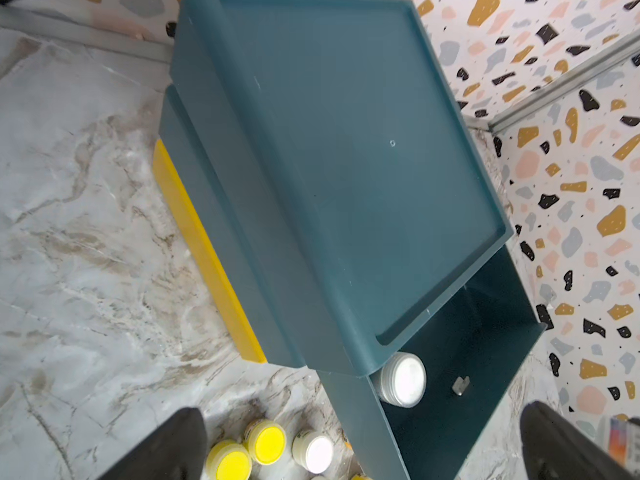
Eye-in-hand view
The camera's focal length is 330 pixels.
- Camera view: the yellow strip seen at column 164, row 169 left or right of the gripper? Answer in a sentence.
- I'd say left.
- What's the remaining forward stroke to the yellow strip (inches)? Tell me briefly.
- 8.7 inches more.
- How far vertically does the yellow strip sit from the gripper's forward line, in the gripper's own frame (inches)? Answer in a sentence.
- That's 0.3 inches up, gripper frame.
